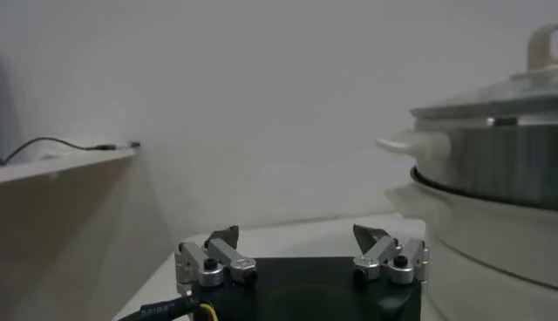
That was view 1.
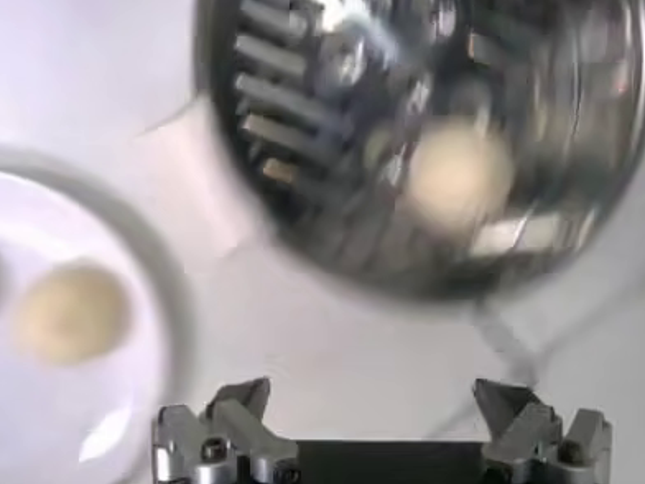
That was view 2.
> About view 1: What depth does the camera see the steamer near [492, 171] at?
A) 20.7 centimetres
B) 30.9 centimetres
A
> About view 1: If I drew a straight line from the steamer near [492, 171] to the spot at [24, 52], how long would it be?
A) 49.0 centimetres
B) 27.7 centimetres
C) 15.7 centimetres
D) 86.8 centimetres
D
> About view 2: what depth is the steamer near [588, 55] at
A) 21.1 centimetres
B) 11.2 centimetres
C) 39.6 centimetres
C
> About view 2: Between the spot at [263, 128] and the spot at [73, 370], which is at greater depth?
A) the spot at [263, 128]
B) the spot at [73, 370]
B
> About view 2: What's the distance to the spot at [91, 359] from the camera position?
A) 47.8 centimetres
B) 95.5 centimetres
A
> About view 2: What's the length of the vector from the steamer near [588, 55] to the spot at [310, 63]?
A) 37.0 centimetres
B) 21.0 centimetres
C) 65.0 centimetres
B
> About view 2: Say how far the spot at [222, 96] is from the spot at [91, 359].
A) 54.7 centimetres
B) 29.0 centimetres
B
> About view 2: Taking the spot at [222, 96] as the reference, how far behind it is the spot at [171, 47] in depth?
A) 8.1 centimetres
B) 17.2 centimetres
B
